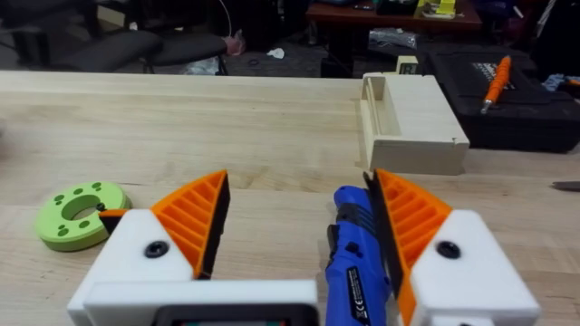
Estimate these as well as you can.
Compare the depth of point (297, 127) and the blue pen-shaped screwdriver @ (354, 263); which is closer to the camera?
The blue pen-shaped screwdriver @ (354, 263), it seems.
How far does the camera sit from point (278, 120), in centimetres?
53.1 centimetres.
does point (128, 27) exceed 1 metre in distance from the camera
yes
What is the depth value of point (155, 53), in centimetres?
The camera is 191.6 centimetres from point (155, 53).
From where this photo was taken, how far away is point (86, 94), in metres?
About 0.606 metres.
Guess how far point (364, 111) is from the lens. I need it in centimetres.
About 52.9 centimetres.
